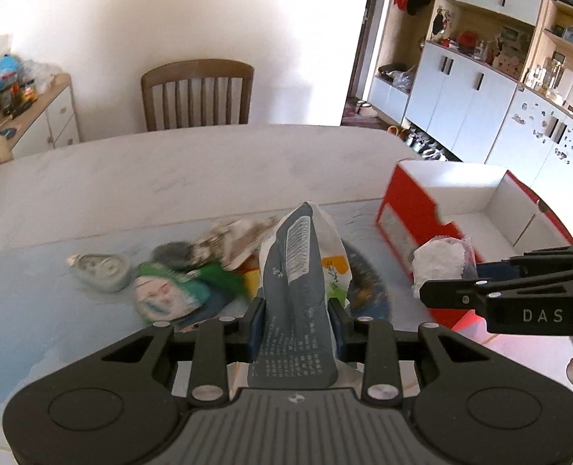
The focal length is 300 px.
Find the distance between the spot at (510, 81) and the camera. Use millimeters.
1410 mm
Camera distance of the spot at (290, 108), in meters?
1.359 m
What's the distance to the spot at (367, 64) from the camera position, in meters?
2.756 m
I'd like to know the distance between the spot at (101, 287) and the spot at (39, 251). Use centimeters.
14.8 cm
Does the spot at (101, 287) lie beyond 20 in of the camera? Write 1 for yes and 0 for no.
0
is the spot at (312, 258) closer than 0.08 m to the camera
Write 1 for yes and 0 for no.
0
